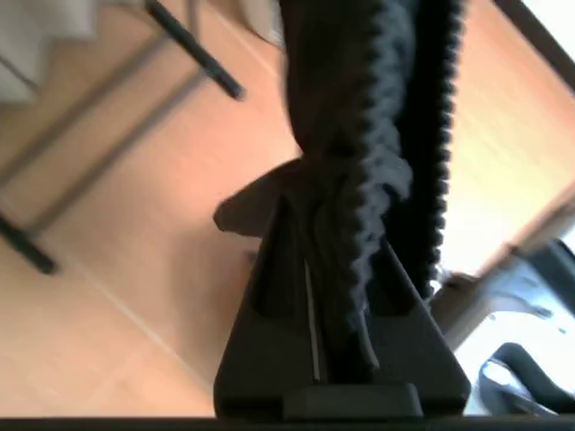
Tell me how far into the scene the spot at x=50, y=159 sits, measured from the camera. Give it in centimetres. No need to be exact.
Around 111 cm.
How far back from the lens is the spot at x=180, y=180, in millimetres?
Around 1170 mm.
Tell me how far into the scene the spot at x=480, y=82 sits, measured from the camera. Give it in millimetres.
Around 1401 mm.
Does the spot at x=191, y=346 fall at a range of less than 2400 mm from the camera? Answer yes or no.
Yes.
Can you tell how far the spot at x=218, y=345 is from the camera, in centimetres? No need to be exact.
Around 113 cm.
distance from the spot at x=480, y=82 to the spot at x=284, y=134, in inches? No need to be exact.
Around 30 in.
